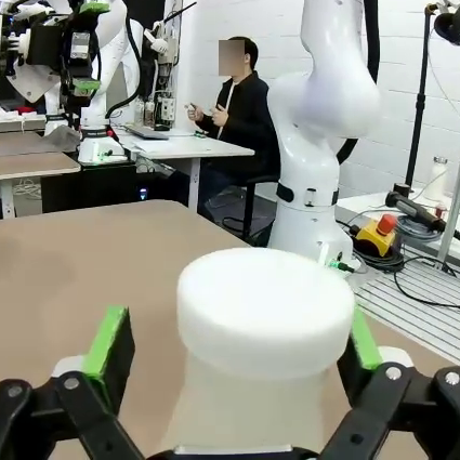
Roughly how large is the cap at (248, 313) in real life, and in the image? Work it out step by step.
Actual size ≈ 4.5 cm
Edges: (178, 313), (352, 313)
Size in the image = 352 − 178 = 174 px
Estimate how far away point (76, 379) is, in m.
0.096
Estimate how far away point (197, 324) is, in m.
0.094
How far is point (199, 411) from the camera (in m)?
0.106
